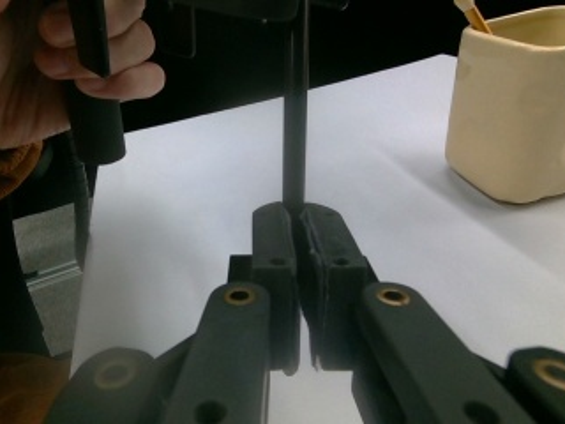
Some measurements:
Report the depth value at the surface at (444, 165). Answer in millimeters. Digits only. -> 337
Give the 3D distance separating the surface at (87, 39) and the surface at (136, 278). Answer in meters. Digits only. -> 0.183
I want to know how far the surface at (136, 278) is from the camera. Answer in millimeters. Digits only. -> 267
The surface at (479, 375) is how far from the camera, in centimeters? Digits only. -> 5.4
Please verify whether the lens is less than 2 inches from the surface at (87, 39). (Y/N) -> N
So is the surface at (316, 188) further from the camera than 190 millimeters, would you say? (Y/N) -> Y
